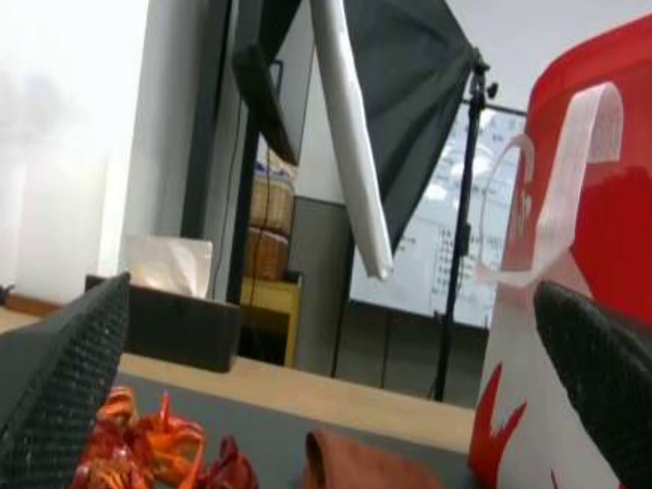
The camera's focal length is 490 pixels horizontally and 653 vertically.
Input: How far is the point at (279, 4) from where the picture was taken?
1) 1006.9 centimetres
2) 212.8 centimetres
3) 462.9 centimetres
4) 97.9 centimetres
Output: 4)
Input: am i right that the point at (343, 321) is further from camera than the point at (610, 81)
1) No
2) Yes
Output: 2)
Input: I want to know how far the point at (185, 427) is from the camera.
1) 83.6 centimetres
2) 44.1 centimetres
3) 23.2 centimetres
Output: 2)
Input: The point at (598, 338) nearer to the lens than the point at (309, 185)?
1) Yes
2) No
Output: 1)
Input: What is the distance between the camera and the point at (491, 19)?
1) 564.0 centimetres
2) 275.8 centimetres
Output: 2)
Input: dist the point at (491, 19) to the point at (309, 185)?
1) 456.3 centimetres
2) 887.6 centimetres
3) 234.6 centimetres
4) 120.6 centimetres
Output: 4)
